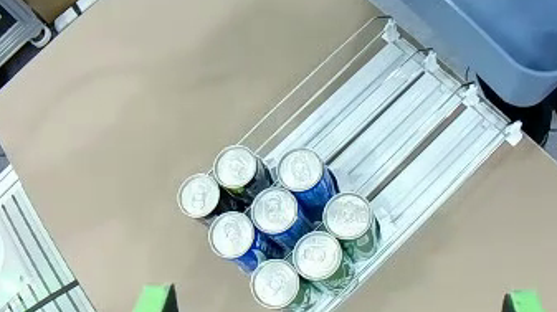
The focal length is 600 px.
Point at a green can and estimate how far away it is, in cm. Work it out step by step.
Location: (351, 218)
Edges: (337, 238), (372, 213)
Span in the image = sqrt((372 - 337)^2 + (238 - 213)^2) = 43 px
Real span: about 4.5 cm
Distance from the camera = focal length * real span / span in the image = 600 * 4.5 / 43 = 62.8 cm
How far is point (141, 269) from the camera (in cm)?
78.0
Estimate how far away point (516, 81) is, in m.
0.49
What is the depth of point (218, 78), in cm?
86.8
